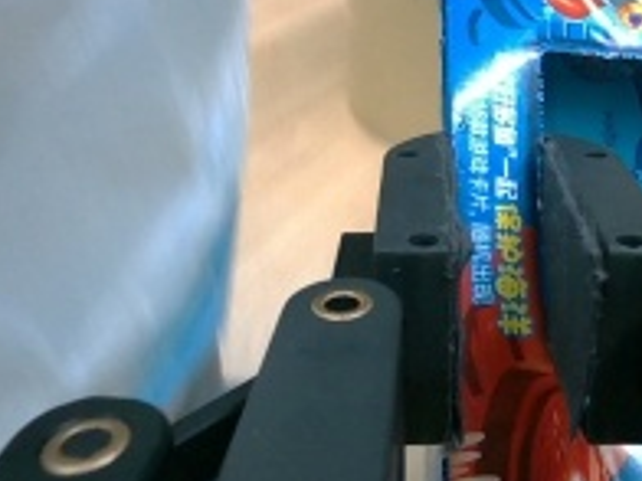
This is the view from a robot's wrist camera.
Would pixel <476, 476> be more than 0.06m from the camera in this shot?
yep
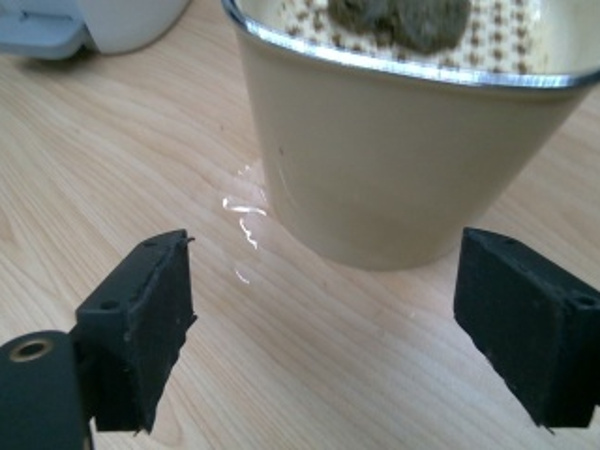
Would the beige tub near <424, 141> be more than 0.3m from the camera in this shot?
nope
